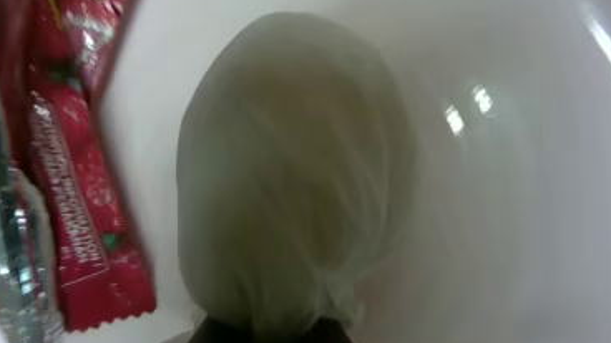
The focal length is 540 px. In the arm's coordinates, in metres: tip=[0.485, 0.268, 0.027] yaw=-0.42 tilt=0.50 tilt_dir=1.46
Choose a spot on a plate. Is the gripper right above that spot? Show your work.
Plate: pixel (585, 304)
Where the gripper would land: (283, 297)
Gap right in the image ≈ 0.058 m
Gap up in the image ≈ 0.003 m
Image right, in the arm's axes = (cos(yaw), sin(yaw)) = (cos(-0.42), sin(-0.42)) = (0.913, -0.408)
Image up, in the arm's axes = (-sin(yaw), cos(yaw)) = (0.408, 0.913)
Move = gap right · image right + gap up · image up = 0.058 · (0.913, -0.408) + 0.003 · (0.408, 0.913) = (0.054, -0.021) m
Goal = tip + move = (0.485, 0.268) + (0.054, -0.021) = (0.539, 0.247) m
Length of the move = √(0.054² + (-0.021)²) = 0.058 m
Lined up (within 0.02 m)? 0.058 ≥ 0.02, so no
